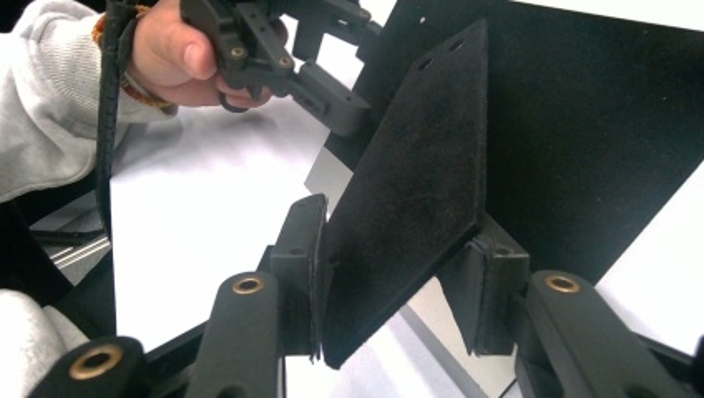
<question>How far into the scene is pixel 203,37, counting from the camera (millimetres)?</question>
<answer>195 millimetres</answer>
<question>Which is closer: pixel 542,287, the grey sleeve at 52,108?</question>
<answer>pixel 542,287</answer>
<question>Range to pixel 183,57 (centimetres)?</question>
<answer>20.0 centimetres</answer>
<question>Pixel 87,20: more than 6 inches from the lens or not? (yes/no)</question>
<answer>yes</answer>
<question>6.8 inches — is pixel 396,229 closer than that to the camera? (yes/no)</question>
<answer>yes</answer>
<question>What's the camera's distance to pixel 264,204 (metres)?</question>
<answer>0.226 metres</answer>
